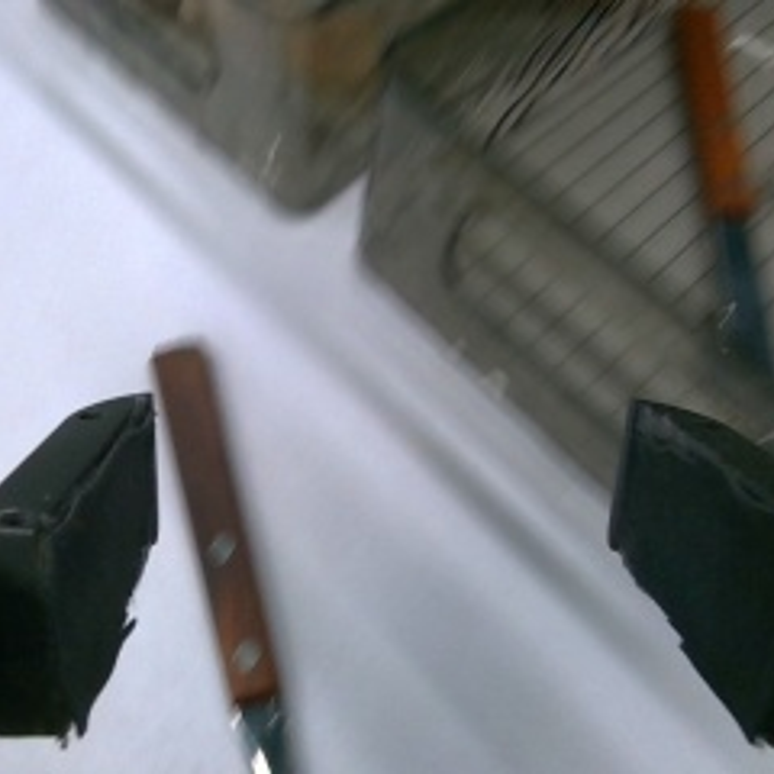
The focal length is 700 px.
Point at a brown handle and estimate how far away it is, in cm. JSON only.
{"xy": [188, 401], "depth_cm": 19.3}
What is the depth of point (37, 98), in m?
0.250
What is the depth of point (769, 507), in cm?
6.9
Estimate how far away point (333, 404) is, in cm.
20.4
